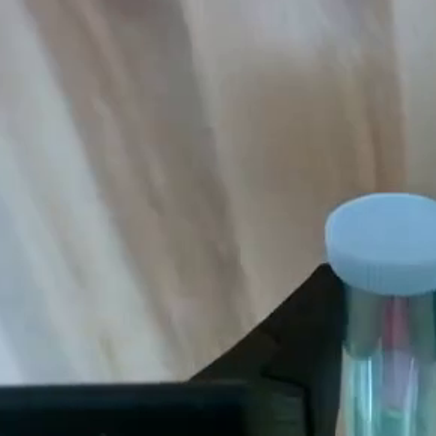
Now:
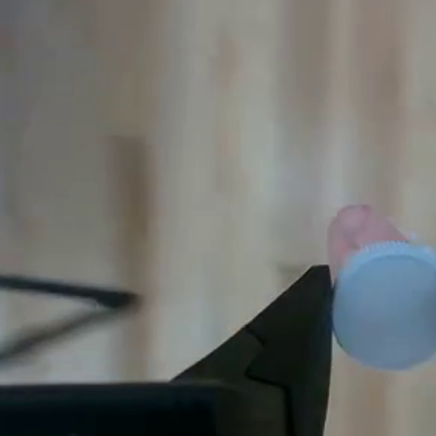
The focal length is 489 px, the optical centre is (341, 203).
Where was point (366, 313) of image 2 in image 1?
moved
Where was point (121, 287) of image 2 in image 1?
out of view
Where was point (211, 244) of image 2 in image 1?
out of view
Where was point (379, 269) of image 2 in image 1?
moved
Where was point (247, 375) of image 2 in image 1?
on the gripper
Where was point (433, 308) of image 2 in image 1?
moved
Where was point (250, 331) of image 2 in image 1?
on the gripper
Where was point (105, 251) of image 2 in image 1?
out of view
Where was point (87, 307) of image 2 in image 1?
out of view
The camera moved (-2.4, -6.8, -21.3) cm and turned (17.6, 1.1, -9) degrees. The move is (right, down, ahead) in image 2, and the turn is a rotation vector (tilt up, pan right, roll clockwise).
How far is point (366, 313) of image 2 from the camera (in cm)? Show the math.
Same point in image 1: it moved, so can't triangulate
Estimated depth: about 9.8 cm
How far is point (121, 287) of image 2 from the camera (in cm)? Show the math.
Same point in image 1: out of view, so can't triangulate
Estimated depth: about 35.8 cm
